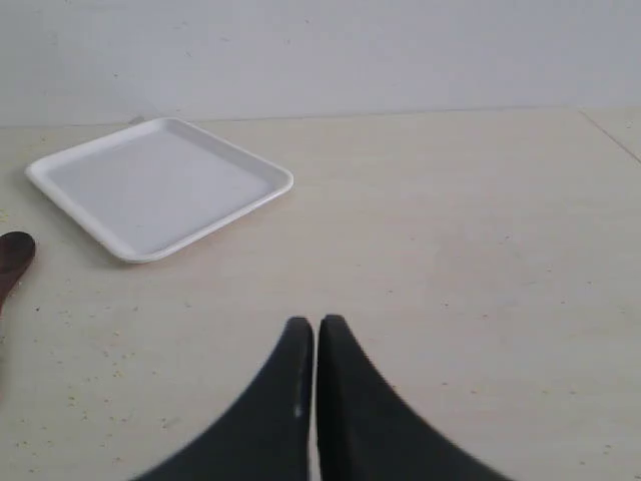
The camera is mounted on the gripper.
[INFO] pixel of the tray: (160, 184)
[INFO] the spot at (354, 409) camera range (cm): 7.8
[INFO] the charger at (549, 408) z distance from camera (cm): Charger not visible.
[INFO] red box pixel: Not in view.
